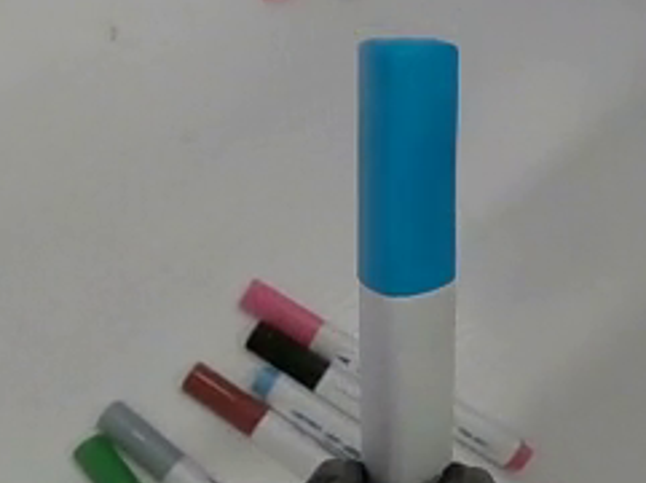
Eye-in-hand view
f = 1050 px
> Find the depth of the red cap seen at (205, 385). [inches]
14.5 inches.
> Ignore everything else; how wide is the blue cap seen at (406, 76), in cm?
1.2 centimetres.
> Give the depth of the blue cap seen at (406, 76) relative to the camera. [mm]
125 millimetres.
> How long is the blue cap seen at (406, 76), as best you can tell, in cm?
3.0 centimetres.
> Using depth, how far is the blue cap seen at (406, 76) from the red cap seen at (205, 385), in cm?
25.8 centimetres.
